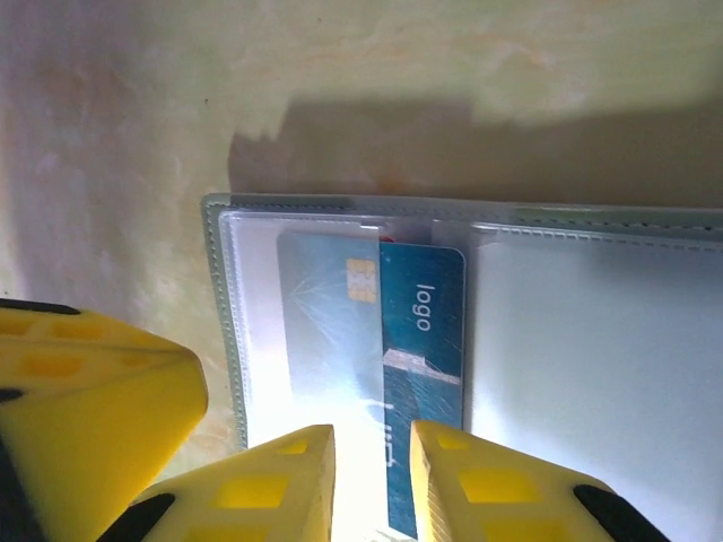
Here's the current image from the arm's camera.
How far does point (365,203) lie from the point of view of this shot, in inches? 4.5 in.
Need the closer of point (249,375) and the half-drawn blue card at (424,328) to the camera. The half-drawn blue card at (424,328).
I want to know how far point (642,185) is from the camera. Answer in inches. 3.2 in.
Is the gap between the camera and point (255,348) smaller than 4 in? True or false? False.
